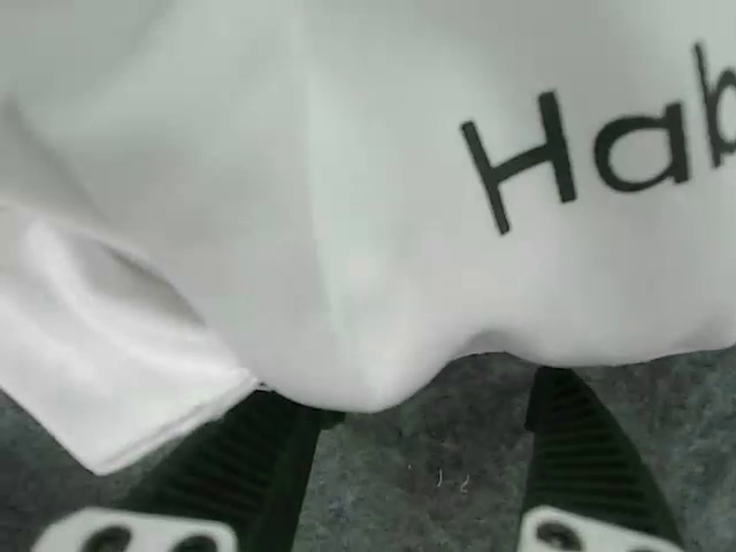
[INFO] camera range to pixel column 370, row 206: 9 cm.
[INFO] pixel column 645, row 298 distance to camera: 10 cm.
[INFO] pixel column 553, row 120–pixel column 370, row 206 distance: 3 cm.
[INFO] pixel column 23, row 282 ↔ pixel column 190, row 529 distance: 7 cm.
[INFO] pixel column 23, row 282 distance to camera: 11 cm.
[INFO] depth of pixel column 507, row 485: 15 cm.
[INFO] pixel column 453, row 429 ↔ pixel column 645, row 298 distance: 7 cm.
